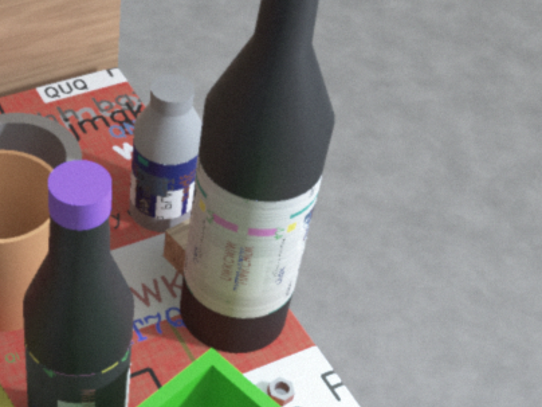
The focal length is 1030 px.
Comparing how far the bottle at x=165, y=155 and the point at x=23, y=85 are from the camera, the farther is the point at x=23, y=85.
Between the point at x=329, y=118 and the point at x=199, y=74, the one lying at greater depth is the point at x=199, y=74.
The range from the camera to the point at x=219, y=298 is sixty-seven centimetres.
As the crow flies, the bottle at x=165, y=155 to the point at x=23, y=85 is twenty-three centimetres.
